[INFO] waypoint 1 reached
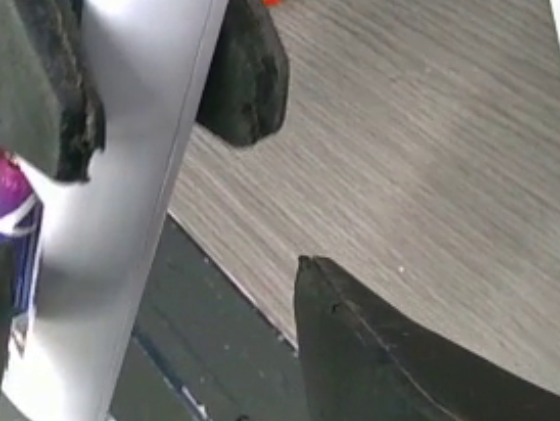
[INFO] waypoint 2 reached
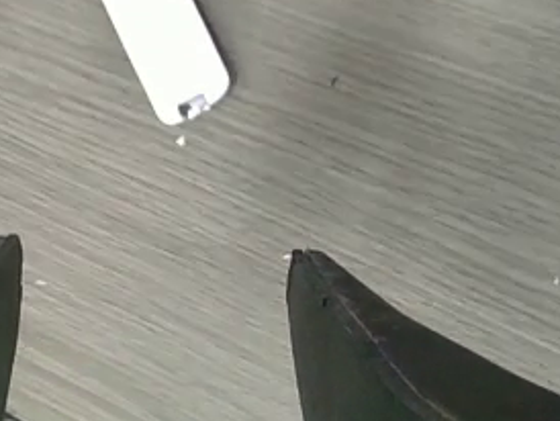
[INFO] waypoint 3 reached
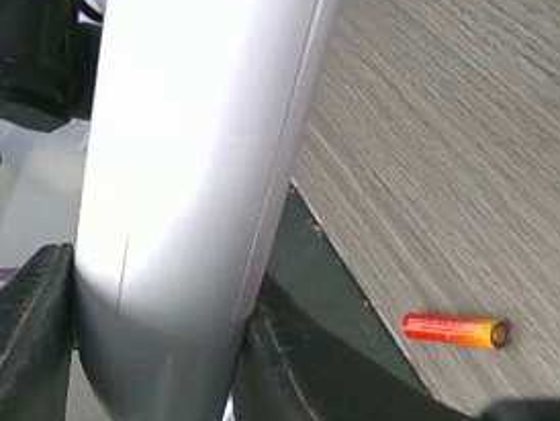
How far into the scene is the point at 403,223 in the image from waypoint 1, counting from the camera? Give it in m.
0.314 m
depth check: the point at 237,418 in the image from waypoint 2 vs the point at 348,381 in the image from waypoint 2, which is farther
the point at 237,418 in the image from waypoint 2
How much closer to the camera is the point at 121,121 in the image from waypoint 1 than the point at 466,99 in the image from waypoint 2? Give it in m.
0.117 m
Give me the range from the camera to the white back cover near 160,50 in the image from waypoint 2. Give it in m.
0.244 m
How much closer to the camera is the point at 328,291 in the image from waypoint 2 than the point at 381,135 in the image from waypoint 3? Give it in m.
0.243 m
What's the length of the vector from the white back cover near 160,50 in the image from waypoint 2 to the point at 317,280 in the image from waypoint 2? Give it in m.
0.138 m
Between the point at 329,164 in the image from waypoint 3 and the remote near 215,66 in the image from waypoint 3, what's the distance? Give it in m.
0.302 m
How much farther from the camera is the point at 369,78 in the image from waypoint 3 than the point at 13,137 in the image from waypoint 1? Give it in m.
0.269 m
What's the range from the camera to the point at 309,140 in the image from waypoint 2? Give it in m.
0.241 m
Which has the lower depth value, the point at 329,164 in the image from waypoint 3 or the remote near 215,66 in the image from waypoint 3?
the remote near 215,66 in the image from waypoint 3
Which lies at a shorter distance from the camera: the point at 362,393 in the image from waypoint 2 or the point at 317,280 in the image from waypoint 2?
the point at 362,393 in the image from waypoint 2
